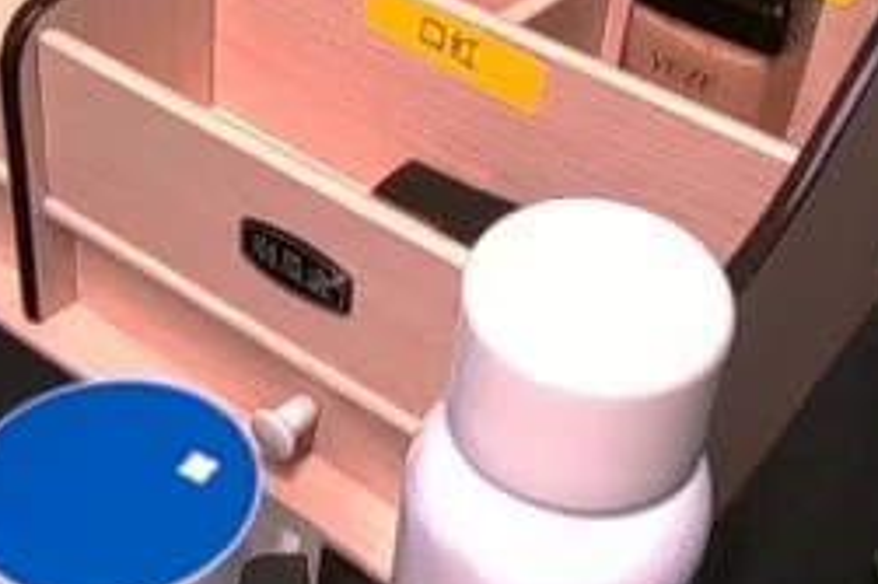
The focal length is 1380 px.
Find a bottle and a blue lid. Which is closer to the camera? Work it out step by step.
Bottle: at (554, 473), depth: about 17.0 cm
Blue lid: at (103, 491), depth: about 24.8 cm
Comparison: 17.0 < 24.8
Closer to the camera: bottle
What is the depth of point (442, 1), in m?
0.312
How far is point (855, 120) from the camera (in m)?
0.273
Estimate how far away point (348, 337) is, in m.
0.287
